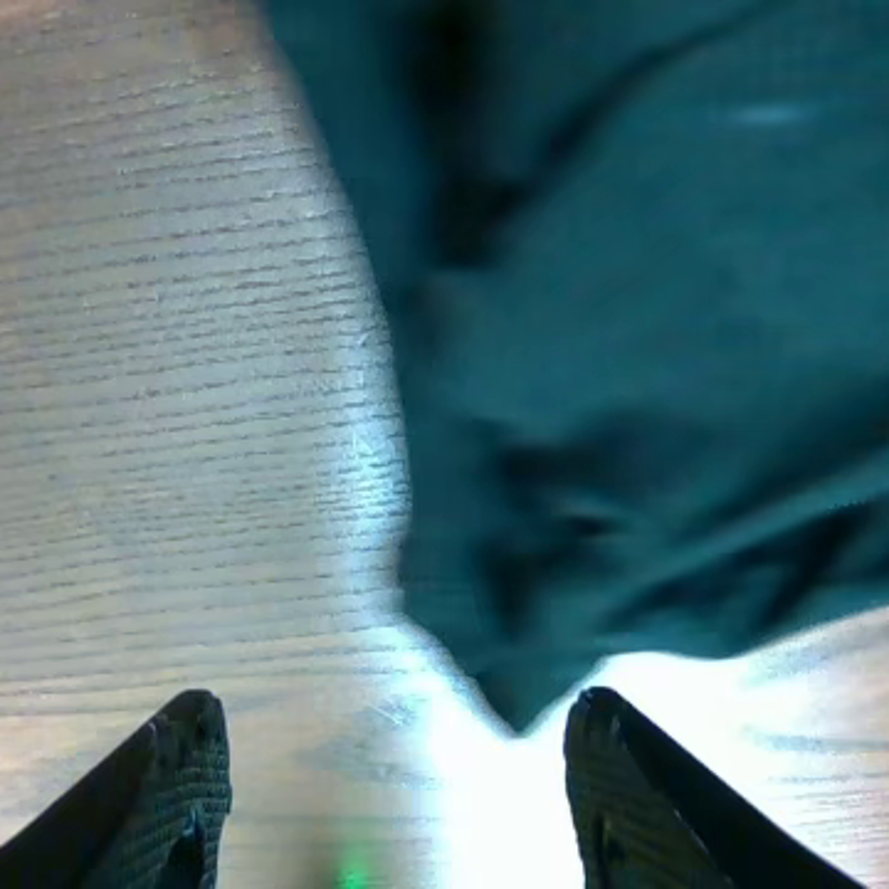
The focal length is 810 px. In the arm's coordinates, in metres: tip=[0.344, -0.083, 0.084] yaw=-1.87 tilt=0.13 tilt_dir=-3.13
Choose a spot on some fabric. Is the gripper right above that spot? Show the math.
Fabric: pixel (774, 233)
Spot straight below the gripper: (379, 363)
Offset right in the image ≈ 0.079 m
Offset up in the image ≈ 0.030 m
Image right, in the arm's axes = (cos(yaw), sin(yaw)) = (cos(-1.87), sin(-1.87)) = (-0.295, -0.956)
Image up, in the arm's axes = (-sin(yaw), cos(yaw)) = (0.956, -0.295)
Move = offset right × image right + offset up × image up = 0.079 × (-0.295, -0.956) + 0.030 × (0.956, -0.295) = (0.005, -0.084) m
Target = tip + move = (0.344, -0.083) + (0.005, -0.084) = (0.349, -0.167) m
Distance to move = √(0.005² + (-0.084)²) = 0.084 m
Lined up (within 0.02 m)? 0.084 ≥ 0.02, so no
